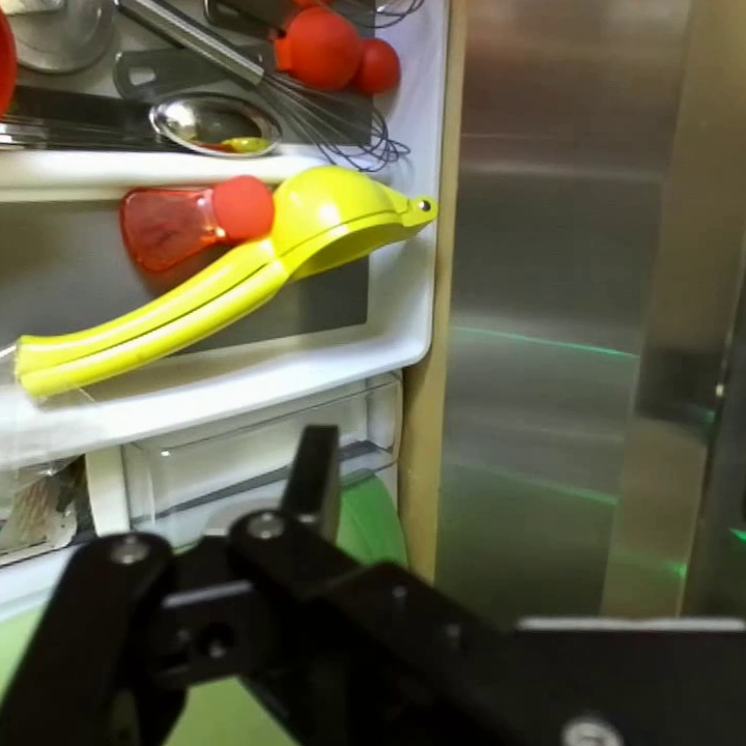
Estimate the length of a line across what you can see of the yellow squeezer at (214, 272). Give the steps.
Real span ≈ 21.1 cm
Edges: (14, 371), (388, 188)
Span in the image = √((388 − 14)² + (371 − 188)²) = 416 px
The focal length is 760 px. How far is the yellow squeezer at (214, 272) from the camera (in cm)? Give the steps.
Depth = focal length × real span ÷ span in the image = 760 × 21.1 ÷ 416 = 38.5 cm
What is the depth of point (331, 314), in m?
0.481
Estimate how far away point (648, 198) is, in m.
0.450
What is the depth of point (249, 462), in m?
0.433
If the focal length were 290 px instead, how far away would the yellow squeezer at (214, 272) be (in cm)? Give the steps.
Depth = focal length × real span ÷ span in the image = 290 × 21.1 ÷ 416 = 14.7 cm
